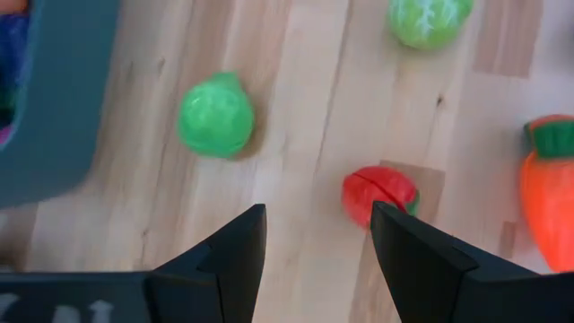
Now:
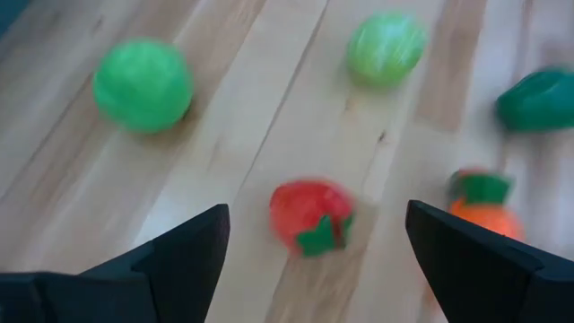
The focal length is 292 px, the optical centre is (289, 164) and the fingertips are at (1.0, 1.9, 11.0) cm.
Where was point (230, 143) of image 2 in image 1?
[296, 142]
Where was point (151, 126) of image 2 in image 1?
[230, 153]
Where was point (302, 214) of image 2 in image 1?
[371, 205]
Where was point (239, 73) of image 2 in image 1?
[286, 75]
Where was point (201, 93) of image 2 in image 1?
[259, 106]
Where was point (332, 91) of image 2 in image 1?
[379, 66]
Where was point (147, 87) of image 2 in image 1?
[218, 127]
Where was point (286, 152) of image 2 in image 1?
[347, 139]
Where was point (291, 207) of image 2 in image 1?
[360, 198]
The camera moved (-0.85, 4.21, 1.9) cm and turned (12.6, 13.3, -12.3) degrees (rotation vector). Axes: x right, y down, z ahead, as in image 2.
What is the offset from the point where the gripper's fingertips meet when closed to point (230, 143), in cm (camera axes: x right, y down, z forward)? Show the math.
Same point in image 1: (296, 142)
Lens distortion: small
Without the rotation = (296, 142) rotated by (-12.6, -13.3, 12.3) degrees = (225, 201)
Shift in y = 201 − 143 = 58 px
Pixels from centre = 201 − 164 = 37 px
Depth = (focal length × move down − pixels from centre × move ahead) / shift = (292 × 4.21 − 37 × 1.9) / 58 = (1229.32 − 70.3) / 58 = 1159.02 / 58 = 20.0 cm
Right of the camera = (x − centre x) × depth / focal length = (230 − 289) × 20.0 / 292 = -4.0 cm
Down from the camera = (y − centre y) × depth / focal length = (143 − 164) × 20.0 / 292 = -1.4 cm
Offset = (right, down, depth) − fingertips = (-4.0, -1.4, 20.0) − (1.0, 1.9, 11.0) = (-5.0, -3.3, 9.0) cm
Would the fingertips close on that exact spot? no
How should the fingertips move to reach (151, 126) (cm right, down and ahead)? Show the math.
Same point in image 1: (230, 153)
Lens distortion: small
Without the rotation = (230, 153) rotated by (-12.6, -13.3, 12.3) degrees = (151, 198)
Shift in y = 198 − 126 = 72 px
Pixels from centre = 198 − 164 = 34 px
Depth = (focal length × move down − pixels from centre × move ahead) / shift = (292 × 4.21 − 34 × 1.9) / 72 = (1229.32 − 64.6) / 72 = 1164.72 / 72 = 16.2 cm
Right of the camera = (x − centre x) × depth / focal length = (151 − 289) × 16.2 / 292 = -7.7 cm
Down from the camera = (y − centre y) × depth / focal length = (126 − 164) × 16.2 / 292 = -2.1 cm
Offset = (right, down, depth) − fingertips = (-7.7, -2.1, 16.2) − (1.0, 1.9, 11.0) = (-8.7, -4.0, 5.2) cm
Would the fingertips close on that exact spot? no
